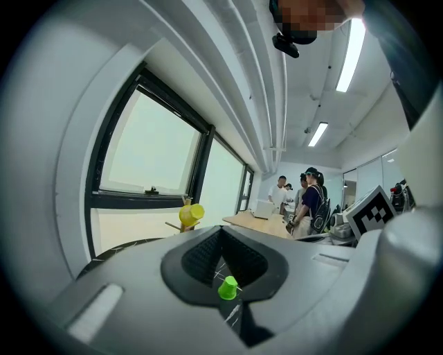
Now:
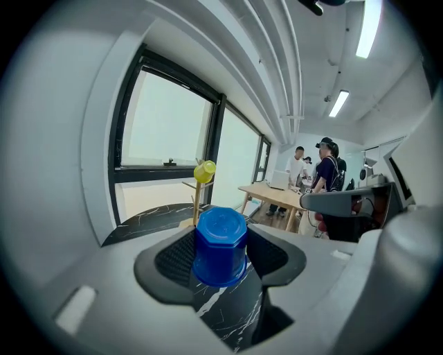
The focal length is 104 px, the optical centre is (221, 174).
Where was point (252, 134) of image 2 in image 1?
[236, 163]
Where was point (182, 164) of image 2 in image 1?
[165, 193]
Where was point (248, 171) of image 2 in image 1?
[232, 201]
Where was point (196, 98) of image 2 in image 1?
[187, 127]
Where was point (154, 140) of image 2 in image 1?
[138, 165]
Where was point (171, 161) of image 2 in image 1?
[153, 189]
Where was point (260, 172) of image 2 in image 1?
[244, 201]
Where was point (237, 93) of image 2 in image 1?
[225, 125]
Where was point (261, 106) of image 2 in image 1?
[246, 138]
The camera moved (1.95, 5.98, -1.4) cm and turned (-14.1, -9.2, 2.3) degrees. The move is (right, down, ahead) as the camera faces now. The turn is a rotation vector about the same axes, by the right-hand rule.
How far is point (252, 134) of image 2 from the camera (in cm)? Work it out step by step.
Same point in image 1: (236, 163)
Lens distortion: small
Corrected for the turn = (236, 163) rotated by (14.1, 9.2, -2.3) degrees = (254, 134)
Shift in x = 254 - 252 = 2 px, too small to triangulate
Depth ≈ 207.4 cm
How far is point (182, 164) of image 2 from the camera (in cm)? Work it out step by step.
Same point in image 1: (165, 193)
Lens distortion: small
Corrected for the turn = (165, 193) rotated by (14.1, 9.2, -2.3) degrees = (186, 168)
Shift in x = 186 - 182 = 4 px, too small to triangulate
Depth ≈ 98.1 cm
